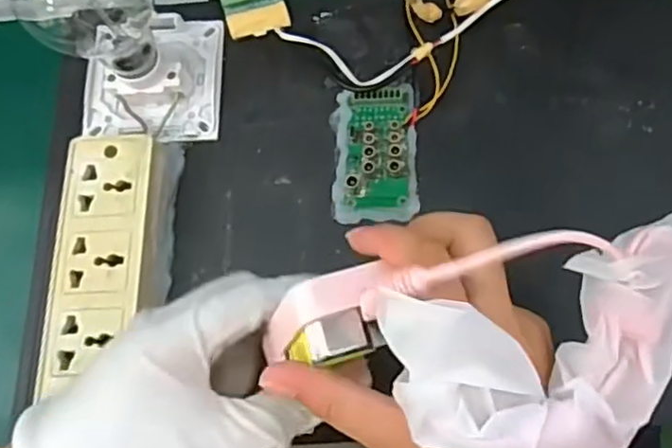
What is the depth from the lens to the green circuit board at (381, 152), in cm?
41.7
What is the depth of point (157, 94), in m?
0.42
